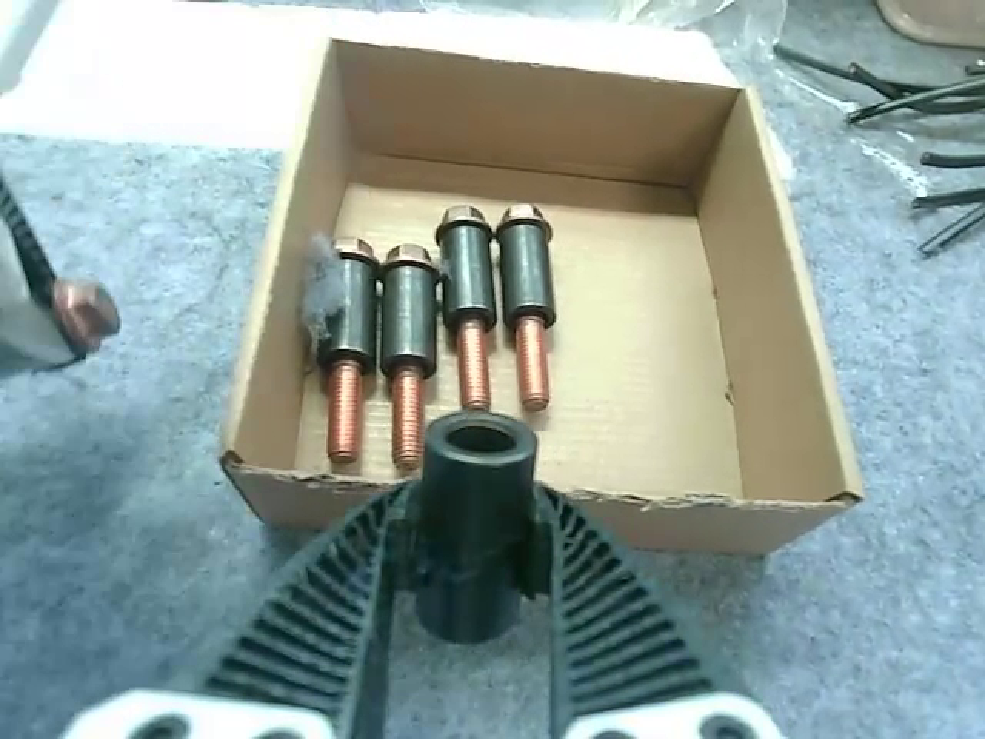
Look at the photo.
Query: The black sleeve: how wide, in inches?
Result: 0.8 in
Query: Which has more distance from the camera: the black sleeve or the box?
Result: The box
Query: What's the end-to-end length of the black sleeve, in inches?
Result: 1.5 in
